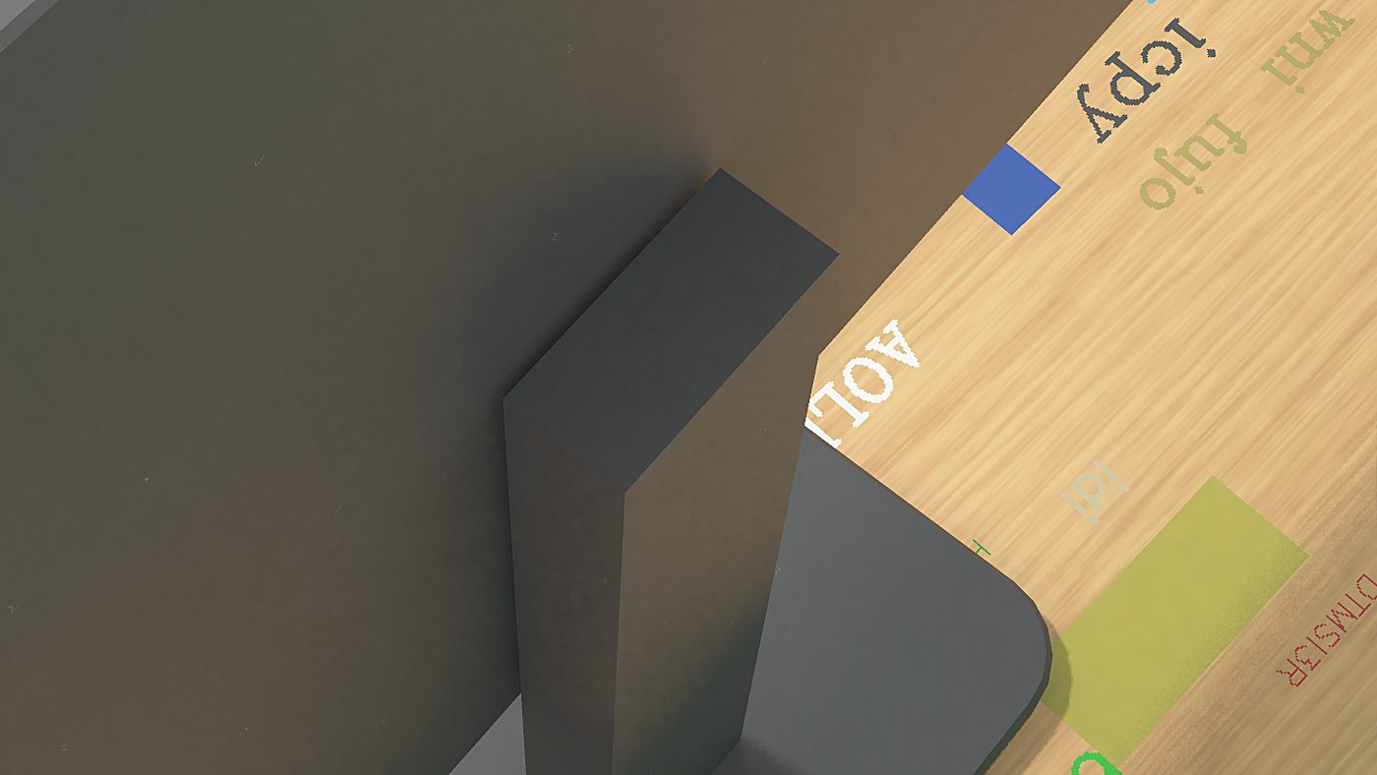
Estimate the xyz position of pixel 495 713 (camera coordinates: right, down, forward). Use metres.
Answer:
(-0.041, 0.069, 0.530)

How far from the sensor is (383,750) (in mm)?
474

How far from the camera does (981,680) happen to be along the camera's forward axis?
2.176ft

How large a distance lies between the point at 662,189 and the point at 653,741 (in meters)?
0.182

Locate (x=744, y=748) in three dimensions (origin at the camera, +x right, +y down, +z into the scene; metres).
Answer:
(0.014, 0.094, 0.653)

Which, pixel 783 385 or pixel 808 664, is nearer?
pixel 783 385

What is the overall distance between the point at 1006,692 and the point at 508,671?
19.1cm

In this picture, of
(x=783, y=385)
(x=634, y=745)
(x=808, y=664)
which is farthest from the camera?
(x=808, y=664)

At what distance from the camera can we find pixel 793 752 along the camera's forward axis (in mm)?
653

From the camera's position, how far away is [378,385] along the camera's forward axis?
35.0 centimetres

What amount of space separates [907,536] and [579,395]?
0.971 ft

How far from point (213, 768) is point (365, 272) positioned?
111mm

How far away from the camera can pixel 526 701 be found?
53.3 cm

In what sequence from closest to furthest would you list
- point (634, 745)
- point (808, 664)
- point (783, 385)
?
point (783, 385) < point (634, 745) < point (808, 664)

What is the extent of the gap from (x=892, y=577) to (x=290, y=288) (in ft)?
1.276

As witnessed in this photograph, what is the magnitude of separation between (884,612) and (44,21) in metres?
0.469

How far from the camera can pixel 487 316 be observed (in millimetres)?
370

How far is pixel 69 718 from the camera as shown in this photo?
0.332 meters

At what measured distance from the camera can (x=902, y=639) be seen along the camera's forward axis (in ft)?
2.189

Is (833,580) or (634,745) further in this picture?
(833,580)

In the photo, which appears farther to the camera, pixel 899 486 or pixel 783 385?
pixel 899 486

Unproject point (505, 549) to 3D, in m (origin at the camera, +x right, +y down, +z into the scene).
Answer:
(-0.033, 0.029, 0.457)

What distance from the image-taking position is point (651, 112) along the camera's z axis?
0.374 m
